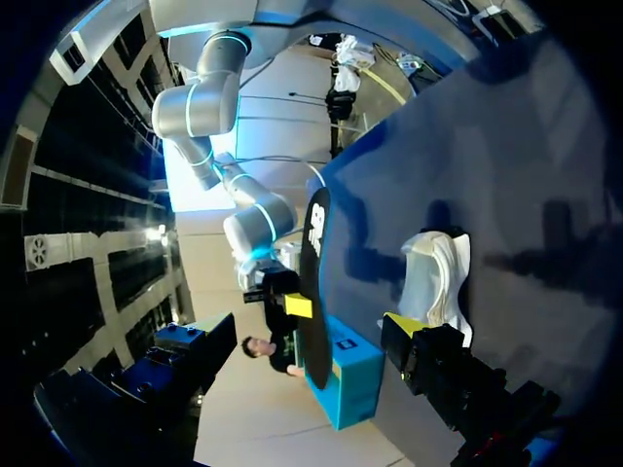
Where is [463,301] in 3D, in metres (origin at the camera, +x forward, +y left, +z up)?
(0.278, -0.273, -0.111)

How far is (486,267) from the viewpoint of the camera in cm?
23.9

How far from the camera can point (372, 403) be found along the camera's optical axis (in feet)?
1.573

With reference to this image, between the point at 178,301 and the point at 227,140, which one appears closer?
the point at 227,140

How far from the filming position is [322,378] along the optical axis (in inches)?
8.31

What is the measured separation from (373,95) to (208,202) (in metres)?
1.877

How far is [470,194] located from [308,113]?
236.2 cm

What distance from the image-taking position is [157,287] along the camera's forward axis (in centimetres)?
441.0

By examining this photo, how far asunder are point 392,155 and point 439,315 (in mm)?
387

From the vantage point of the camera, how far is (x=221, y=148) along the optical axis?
4.833 ft

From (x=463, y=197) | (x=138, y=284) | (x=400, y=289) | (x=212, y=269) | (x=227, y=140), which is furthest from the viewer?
(x=138, y=284)

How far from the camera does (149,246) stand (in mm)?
4210

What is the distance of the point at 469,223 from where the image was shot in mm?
272

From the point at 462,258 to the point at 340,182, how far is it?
1.812ft

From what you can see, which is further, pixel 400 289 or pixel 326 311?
pixel 326 311

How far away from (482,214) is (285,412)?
2.466 metres

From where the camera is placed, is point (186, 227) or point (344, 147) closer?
point (186, 227)

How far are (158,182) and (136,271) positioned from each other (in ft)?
8.059

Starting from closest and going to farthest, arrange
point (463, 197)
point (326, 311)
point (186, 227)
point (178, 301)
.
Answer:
point (463, 197)
point (326, 311)
point (186, 227)
point (178, 301)

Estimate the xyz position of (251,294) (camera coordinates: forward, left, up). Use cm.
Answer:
(29.9, 8.9, -8.6)

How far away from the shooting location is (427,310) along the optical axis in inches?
10.96

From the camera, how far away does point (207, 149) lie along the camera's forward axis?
0.501m

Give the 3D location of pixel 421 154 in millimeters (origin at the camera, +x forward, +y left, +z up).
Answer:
(366, -237, 179)
